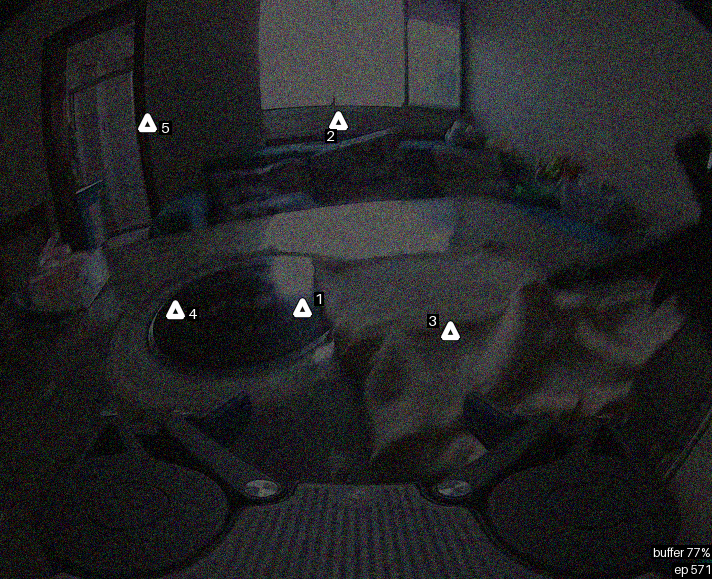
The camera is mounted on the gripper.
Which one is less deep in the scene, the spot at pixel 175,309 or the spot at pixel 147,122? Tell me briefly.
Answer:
That would be the spot at pixel 175,309.
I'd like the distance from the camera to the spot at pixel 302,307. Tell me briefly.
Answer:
It's about 0.35 m away.
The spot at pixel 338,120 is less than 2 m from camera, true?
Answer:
no
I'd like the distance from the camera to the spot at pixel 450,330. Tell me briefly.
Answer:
That's 0.28 m.
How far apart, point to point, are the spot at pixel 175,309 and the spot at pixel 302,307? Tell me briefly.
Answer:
It's about 0.16 m.
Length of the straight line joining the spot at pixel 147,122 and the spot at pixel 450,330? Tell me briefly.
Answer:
About 2.29 m.
